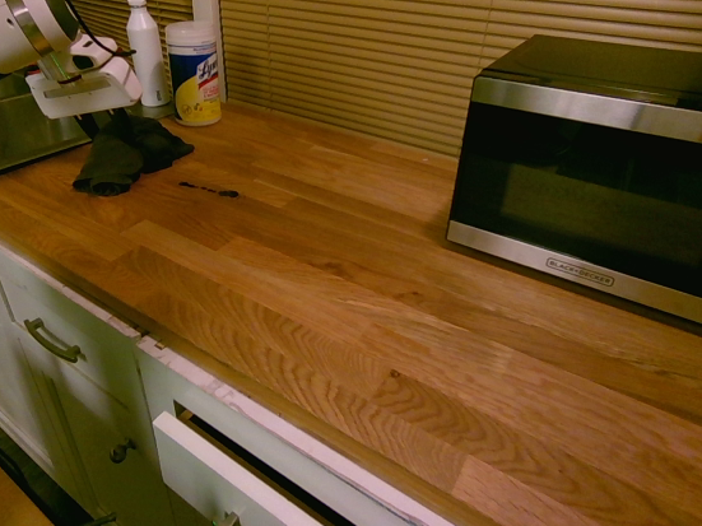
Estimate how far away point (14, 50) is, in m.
0.677
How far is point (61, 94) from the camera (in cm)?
86.0
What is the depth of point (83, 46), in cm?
79.6
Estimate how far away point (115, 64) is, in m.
0.806
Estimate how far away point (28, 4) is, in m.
0.662
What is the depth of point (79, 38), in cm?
80.0
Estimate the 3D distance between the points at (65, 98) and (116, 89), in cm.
10.9
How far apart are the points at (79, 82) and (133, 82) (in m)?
0.088
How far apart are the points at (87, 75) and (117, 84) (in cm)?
4.9
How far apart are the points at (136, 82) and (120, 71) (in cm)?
3.6
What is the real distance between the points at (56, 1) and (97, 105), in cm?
20.2
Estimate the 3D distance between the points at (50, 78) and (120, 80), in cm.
11.3
